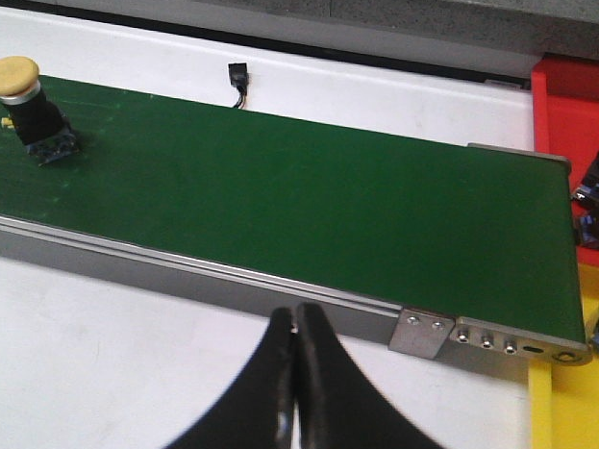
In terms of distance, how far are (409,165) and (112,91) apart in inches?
10.39

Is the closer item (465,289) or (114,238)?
(465,289)

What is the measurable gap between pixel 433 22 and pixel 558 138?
168 mm

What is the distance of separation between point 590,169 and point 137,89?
453 mm

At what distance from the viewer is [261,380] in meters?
0.08

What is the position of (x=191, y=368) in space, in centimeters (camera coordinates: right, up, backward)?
(-7.8, -10.4, -34.7)

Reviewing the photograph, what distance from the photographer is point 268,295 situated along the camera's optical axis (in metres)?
0.33

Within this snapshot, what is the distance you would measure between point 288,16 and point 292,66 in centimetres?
5.2

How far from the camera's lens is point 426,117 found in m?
0.49

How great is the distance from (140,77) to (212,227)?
0.943ft

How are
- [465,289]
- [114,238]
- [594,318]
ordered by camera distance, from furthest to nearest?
1. [594,318]
2. [114,238]
3. [465,289]

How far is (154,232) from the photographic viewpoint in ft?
1.08

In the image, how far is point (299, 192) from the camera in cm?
35.1

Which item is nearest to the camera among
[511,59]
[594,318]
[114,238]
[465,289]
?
[465,289]

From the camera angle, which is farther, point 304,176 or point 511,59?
point 511,59

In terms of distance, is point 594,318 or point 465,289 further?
point 594,318

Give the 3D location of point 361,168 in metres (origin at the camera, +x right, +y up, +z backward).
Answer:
(0.048, 0.043, -0.364)

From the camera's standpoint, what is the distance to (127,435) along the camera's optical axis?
32.2 cm

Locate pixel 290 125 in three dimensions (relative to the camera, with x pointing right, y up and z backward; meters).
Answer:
(-0.007, 0.082, -0.390)

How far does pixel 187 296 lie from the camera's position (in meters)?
0.37

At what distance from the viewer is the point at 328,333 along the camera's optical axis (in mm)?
99

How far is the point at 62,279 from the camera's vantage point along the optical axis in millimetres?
389

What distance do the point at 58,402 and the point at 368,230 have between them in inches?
9.74
